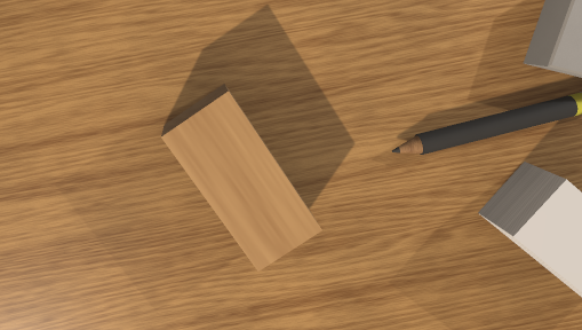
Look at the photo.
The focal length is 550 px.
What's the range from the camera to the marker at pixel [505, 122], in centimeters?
36.5 centimeters
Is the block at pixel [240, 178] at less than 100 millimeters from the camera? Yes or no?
no
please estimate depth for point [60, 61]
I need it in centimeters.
31.7 centimeters
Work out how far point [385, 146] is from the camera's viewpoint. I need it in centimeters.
36.9 centimeters
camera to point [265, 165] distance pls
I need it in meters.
0.319 meters
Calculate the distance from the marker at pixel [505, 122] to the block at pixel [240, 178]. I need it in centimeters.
17.3 centimeters
